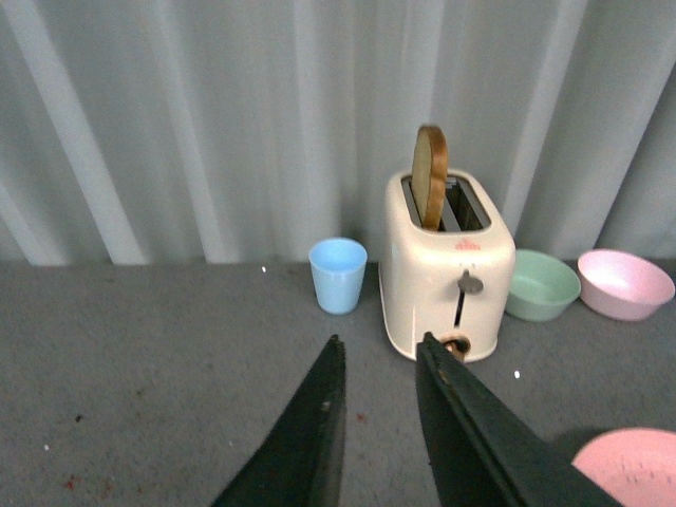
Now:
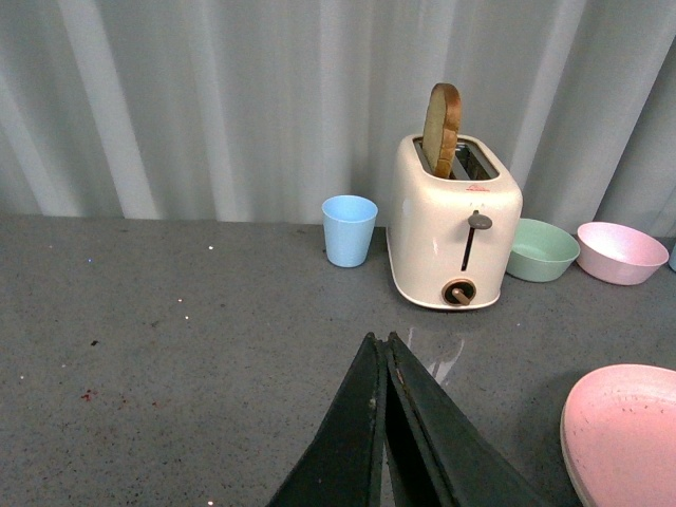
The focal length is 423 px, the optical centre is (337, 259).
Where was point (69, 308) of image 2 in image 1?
[53, 377]
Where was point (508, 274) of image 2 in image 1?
[506, 314]
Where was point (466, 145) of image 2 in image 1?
[457, 182]
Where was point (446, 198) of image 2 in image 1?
[435, 255]
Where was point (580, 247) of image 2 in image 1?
[581, 283]
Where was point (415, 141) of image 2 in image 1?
[404, 180]
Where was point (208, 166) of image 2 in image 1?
[193, 210]
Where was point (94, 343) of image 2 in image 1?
[78, 419]
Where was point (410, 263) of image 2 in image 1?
[401, 317]
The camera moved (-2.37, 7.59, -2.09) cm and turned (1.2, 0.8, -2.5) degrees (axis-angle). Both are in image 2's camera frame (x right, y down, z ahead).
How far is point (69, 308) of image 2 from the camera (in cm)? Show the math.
In image 1: (53, 377)
Lens distortion: small
With the camera's turn undone = (53, 377) rotated by (-1.2, -0.8, 2.5) degrees = (37, 375)
Shift in y = 375 - 308 = 67 px
Pixels from centre = 375 - 259 = 116 px
Depth = (focal length × move down - pixels from centre × move ahead) / shift = (423 × 7.59 - 116 × (-2.09)) / 67 = (3210.57 - (-242.44)) / 67 = 3453.01 / 67 = 51.5 cm
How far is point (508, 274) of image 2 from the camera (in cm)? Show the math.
In image 1: (506, 314)
Lens distortion: small
With the camera's turn undone = (506, 314) rotated by (-1.2, -0.8, 2.5) degrees = (497, 330)
Shift in y = 330 - 274 = 56 px
Pixels from centre = 330 - 259 = 71 px
Depth = (focal length × move down - pixels from centre × move ahead) / shift = (423 × 7.59 - 71 × (-2.09)) / 56 = (3210.57 - (-148.39)) / 56 = 3358.96 / 56 = 60.0 cm
